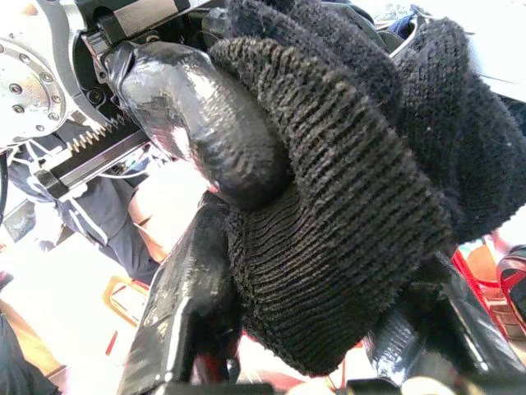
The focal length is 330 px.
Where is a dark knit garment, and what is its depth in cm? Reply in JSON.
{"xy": [324, 258], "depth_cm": 5.4}
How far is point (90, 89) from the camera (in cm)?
11.9
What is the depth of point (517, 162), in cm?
6.3
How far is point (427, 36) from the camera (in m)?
0.06
